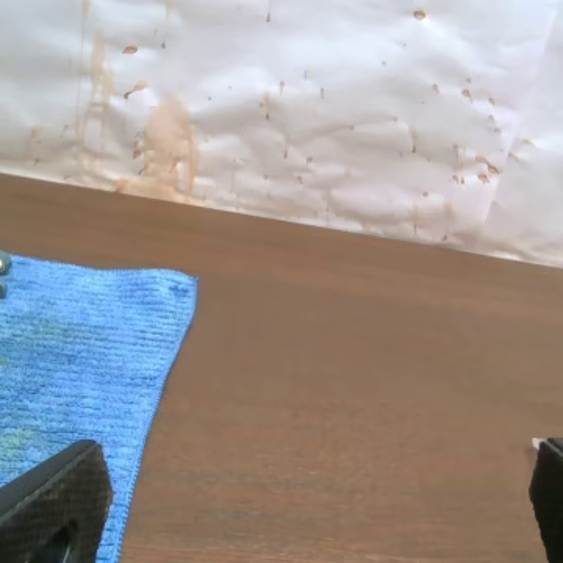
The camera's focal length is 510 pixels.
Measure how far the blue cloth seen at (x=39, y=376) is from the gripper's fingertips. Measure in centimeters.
28.9 cm
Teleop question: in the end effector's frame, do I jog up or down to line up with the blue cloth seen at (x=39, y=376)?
down
